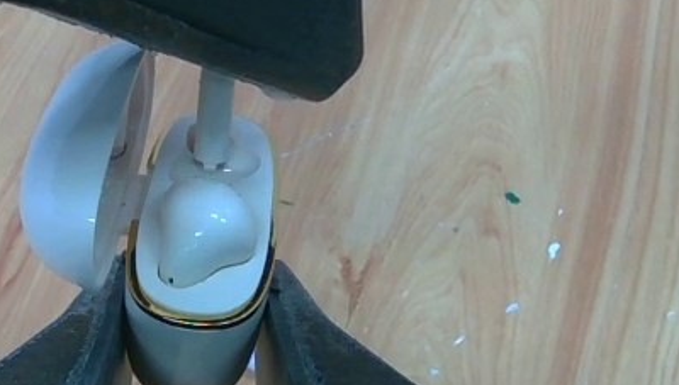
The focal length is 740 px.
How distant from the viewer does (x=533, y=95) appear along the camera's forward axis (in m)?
0.31

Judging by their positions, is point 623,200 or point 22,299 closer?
point 623,200

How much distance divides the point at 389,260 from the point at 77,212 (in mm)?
198

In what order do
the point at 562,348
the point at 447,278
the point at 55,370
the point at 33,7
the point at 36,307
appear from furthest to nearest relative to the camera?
the point at 36,307 → the point at 447,278 → the point at 562,348 → the point at 55,370 → the point at 33,7

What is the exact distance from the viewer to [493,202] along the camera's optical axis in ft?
0.95

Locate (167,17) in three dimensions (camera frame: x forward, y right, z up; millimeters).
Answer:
(79, -19, 19)

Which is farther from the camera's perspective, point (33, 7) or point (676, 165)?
point (676, 165)

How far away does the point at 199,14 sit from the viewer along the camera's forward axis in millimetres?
84

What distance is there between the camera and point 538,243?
0.28 meters

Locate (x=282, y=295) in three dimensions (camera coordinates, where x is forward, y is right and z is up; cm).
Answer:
(12.2, -1.0, -1.7)

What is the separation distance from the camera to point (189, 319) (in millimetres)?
102

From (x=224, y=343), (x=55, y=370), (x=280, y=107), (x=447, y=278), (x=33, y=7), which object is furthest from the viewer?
(x=280, y=107)

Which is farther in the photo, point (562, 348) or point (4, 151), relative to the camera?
point (4, 151)

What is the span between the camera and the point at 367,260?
287mm

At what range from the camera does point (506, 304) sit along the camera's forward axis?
26.8 cm

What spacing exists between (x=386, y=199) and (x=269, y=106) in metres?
0.08

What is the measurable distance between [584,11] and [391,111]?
9.1cm

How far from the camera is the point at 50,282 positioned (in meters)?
0.31

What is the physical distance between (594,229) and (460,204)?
0.05m

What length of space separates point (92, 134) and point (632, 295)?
0.695ft

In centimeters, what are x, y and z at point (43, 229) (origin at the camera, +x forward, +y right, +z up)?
(9.7, -4.1, -0.5)

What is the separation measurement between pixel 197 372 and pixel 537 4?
27.4cm

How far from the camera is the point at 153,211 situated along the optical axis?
0.11 metres
